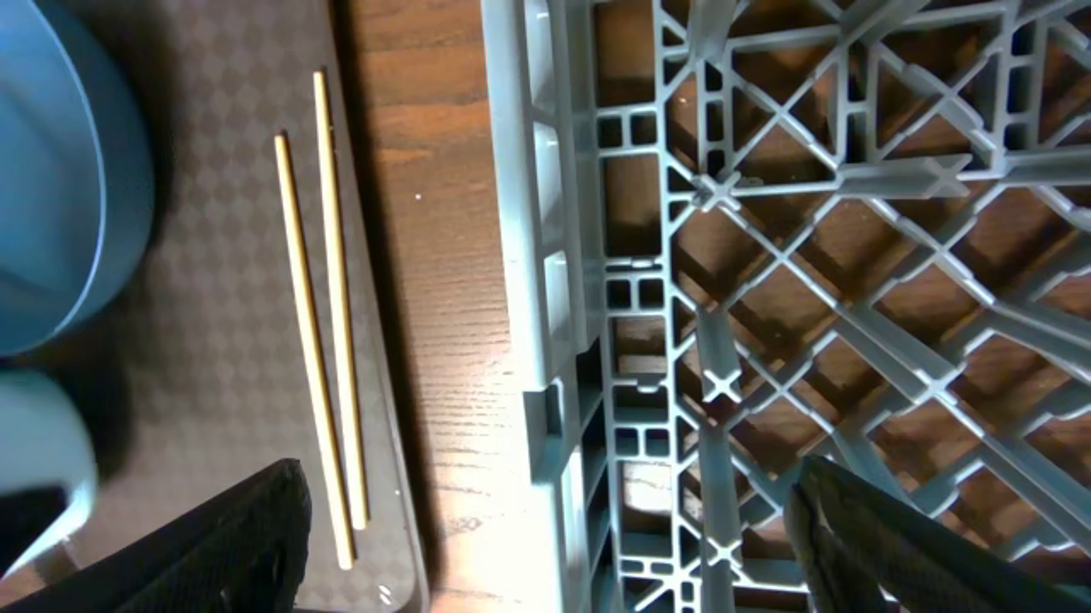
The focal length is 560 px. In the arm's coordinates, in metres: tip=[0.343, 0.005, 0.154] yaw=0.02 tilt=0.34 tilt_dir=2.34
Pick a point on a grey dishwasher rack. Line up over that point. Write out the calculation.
Grey dishwasher rack: pixel (563, 256)
Spot straight below the gripper: (625, 319)
Error right in the picture ~ -0.015 m
Error up in the picture ~ 0.034 m
Picture right, in the arm's axes = (cos(yaw), sin(yaw)) = (cos(0.02), sin(0.02)) = (1.000, 0.020)
Picture up, in the arm's axes = (-sin(yaw), cos(yaw)) = (-0.020, 1.000)
Move = error right * picture right + error up * picture up = -0.015 * (1.000, 0.020) + 0.034 * (-0.020, 1.000) = (-0.016, 0.034) m
Target = tip + move = (0.343, 0.005) + (-0.016, 0.034) = (0.327, 0.039) m
Distance to move = sqrt((-0.016)**2 + 0.034**2) = 0.038 m
Lined up already (within 0.02 m)? 0.038 >= 0.02, so no
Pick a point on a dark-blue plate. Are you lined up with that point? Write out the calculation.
Dark-blue plate: pixel (70, 188)
Spot straight below the gripper: (625, 319)
Error right in the picture ~ -0.313 m
Error up in the picture ~ 0.058 m
Picture right, in the arm's axes = (cos(yaw), sin(yaw)) = (cos(0.02), sin(0.02)) = (1.000, 0.020)
Picture up, in the arm's axes = (-sin(yaw), cos(yaw)) = (-0.020, 1.000)
Move = error right * picture right + error up * picture up = -0.313 * (1.000, 0.020) + 0.058 * (-0.020, 1.000) = (-0.314, 0.052) m
Target = tip + move = (0.343, 0.005) + (-0.314, 0.052) = (0.029, 0.057) m
Distance to move = sqrt((-0.314)**2 + 0.052**2) = 0.318 m
Lined up (within 0.02 m)? 0.318 >= 0.02, so no
